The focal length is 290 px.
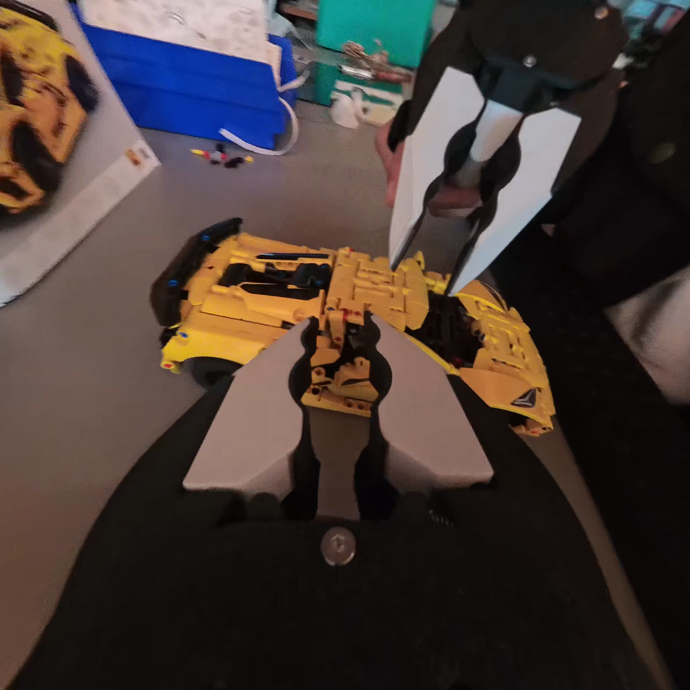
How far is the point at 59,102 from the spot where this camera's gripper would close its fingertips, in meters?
0.337

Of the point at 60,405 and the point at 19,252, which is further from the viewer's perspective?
the point at 19,252

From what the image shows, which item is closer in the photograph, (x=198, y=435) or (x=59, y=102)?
(x=198, y=435)

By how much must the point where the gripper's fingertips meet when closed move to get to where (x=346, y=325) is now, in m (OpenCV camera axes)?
(0.001, 0.003, 0.021)

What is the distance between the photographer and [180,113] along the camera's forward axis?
1.349 feet

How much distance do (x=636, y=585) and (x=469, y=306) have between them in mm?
190

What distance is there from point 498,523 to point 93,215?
0.390 meters

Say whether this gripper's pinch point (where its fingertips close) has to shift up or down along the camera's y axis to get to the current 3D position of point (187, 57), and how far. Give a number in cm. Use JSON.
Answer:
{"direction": "up", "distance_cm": 34.3}

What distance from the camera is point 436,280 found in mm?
226

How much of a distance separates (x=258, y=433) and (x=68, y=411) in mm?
180

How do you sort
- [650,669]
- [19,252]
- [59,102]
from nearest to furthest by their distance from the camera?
[650,669] → [19,252] → [59,102]

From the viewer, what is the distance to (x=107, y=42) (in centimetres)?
35.0

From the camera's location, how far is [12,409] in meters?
0.173

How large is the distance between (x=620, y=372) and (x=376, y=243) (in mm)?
262

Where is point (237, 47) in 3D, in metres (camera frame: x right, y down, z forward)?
(-0.160, -0.442, 0.431)

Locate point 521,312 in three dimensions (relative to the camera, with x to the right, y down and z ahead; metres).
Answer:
(0.177, -0.033, 0.290)

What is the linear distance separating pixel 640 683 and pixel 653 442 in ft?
0.816

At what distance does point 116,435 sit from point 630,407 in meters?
0.363

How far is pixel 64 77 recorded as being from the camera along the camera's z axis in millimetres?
262

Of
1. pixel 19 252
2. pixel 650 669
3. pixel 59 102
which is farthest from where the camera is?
pixel 59 102

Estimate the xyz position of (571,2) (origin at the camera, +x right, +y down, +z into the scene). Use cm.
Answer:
(10.8, -16.3, 13.8)

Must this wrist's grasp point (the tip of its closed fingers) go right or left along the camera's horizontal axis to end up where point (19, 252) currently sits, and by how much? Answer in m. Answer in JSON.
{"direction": "left", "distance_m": 0.246}

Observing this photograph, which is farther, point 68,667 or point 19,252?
point 19,252

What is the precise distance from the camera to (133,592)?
1.76 inches

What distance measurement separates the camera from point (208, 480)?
64mm

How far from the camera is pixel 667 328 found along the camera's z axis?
26.8 cm

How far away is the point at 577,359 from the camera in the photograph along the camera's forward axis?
0.815 ft
